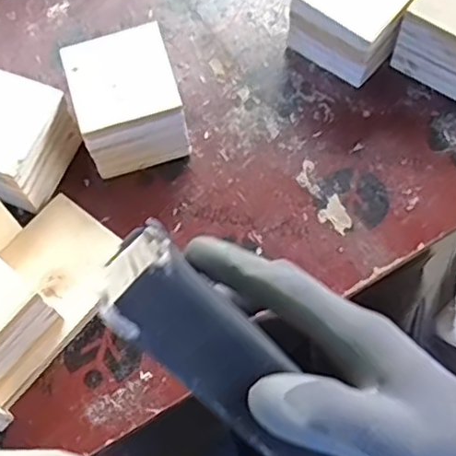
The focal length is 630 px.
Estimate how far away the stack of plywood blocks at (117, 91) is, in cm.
59.1
